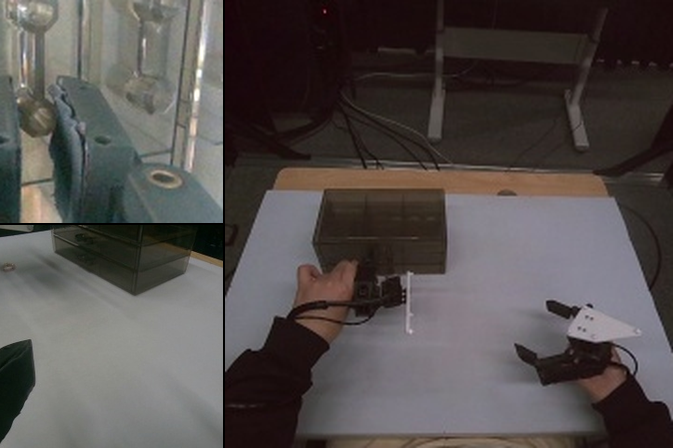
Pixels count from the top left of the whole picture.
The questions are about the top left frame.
In this picture, how far from the camera is the surface at (x=148, y=212) (inches)? No need to be exact. Reply in plain English.
Estimated at 3 inches.

In this picture, how far from the camera is the surface at (x=6, y=210) (inches)? No need to be exact. Reply in plain English.
Estimated at 3 inches.

In this picture, how far from the camera is the metal drawer handle located at (x=29, y=12) (inches)? No need to be exact. Reply in plain English.
Estimated at 3 inches.

In this picture, how far from the camera is the surface at (x=92, y=160) (inches)? No need to be exact. Reply in plain English.
Estimated at 3 inches.

In this picture, how far from the camera is the surface at (x=82, y=144) (inches)? No need to be exact. Reply in plain English.
Estimated at 3 inches.

In this picture, how far from the camera is the surface at (x=132, y=173) (inches)? No need to be exact. Reply in plain English.
Estimated at 3 inches.

